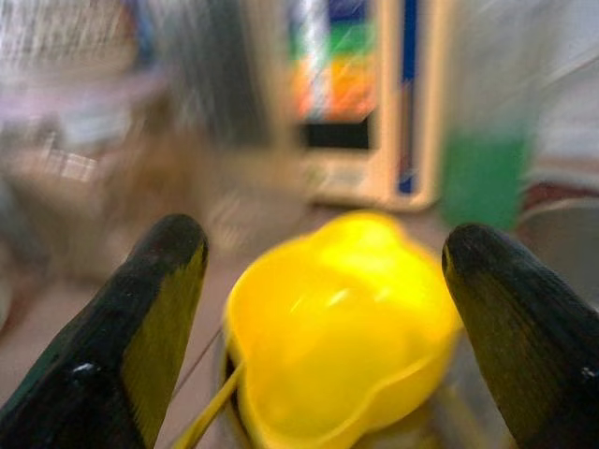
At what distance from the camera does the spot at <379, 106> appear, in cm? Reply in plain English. The z-distance from the camera to the spot at <379, 106> is 27.1 centimetres.
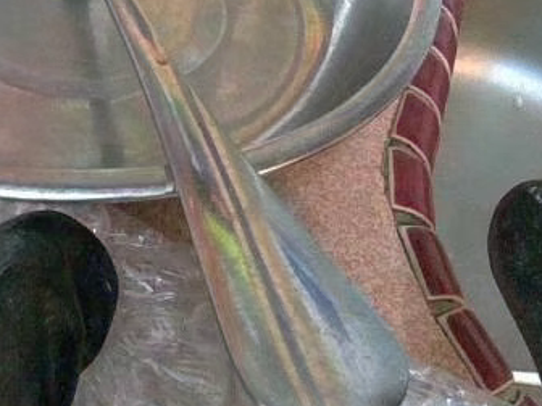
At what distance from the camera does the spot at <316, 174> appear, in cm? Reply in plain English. The z-distance from the camera to the spot at <316, 174> is 14.6 centimetres.
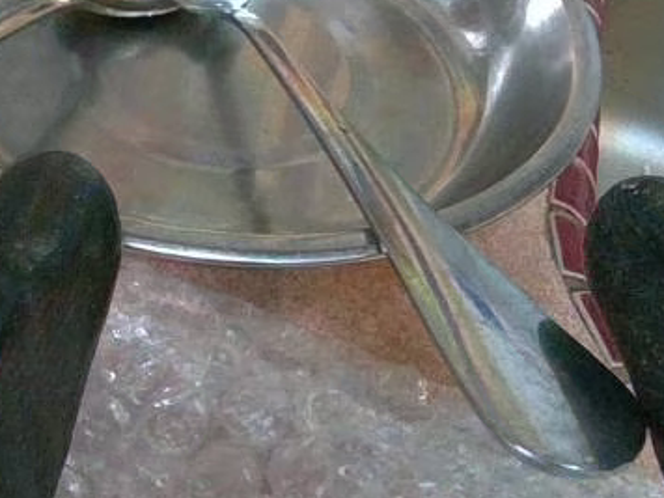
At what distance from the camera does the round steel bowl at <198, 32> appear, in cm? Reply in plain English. The z-distance from the camera to the round steel bowl at <198, 32> is 18.5 centimetres.
